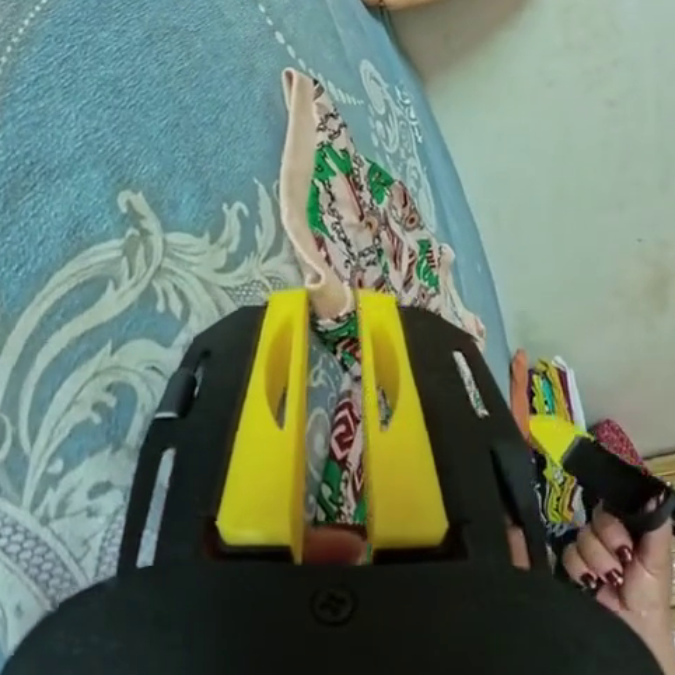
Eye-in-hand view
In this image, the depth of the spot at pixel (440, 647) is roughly 4 centimetres.
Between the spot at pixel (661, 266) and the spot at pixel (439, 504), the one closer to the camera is the spot at pixel (439, 504).
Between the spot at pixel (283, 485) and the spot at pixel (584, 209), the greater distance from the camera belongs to the spot at pixel (584, 209).
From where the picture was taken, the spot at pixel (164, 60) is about 14 centimetres away.
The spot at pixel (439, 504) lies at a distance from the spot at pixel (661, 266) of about 121 centimetres.
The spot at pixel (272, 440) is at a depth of 8 centimetres.
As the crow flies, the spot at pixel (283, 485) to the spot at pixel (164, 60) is 18 centimetres.
